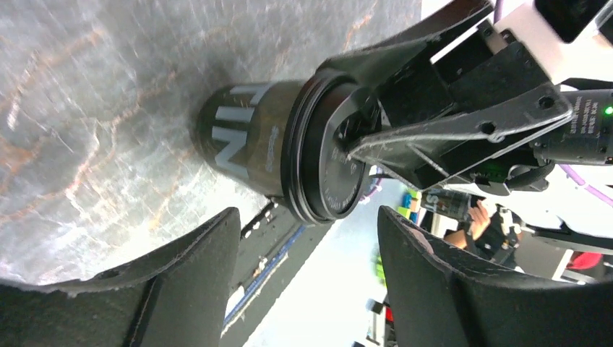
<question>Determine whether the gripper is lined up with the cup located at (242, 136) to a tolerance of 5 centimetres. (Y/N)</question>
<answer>Y.</answer>
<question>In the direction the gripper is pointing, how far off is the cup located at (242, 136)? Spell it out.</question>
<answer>Four centimetres.</answer>
